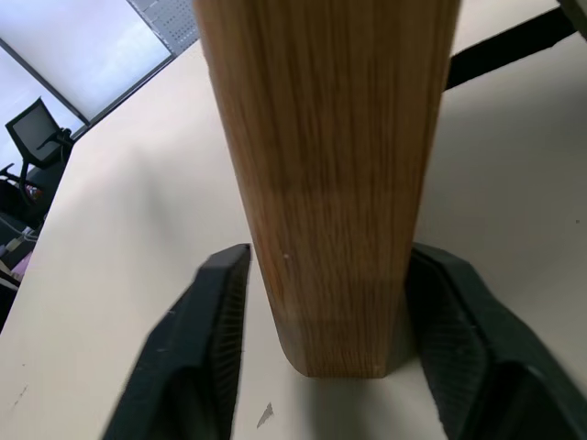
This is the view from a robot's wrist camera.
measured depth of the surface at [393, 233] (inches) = 2.6
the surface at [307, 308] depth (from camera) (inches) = 3.2
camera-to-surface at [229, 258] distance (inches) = 3.3
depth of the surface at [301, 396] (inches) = 4.2
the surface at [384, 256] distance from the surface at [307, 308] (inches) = 0.9
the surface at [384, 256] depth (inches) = 2.7
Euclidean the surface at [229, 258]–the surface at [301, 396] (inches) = 2.0
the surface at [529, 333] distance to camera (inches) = 2.4
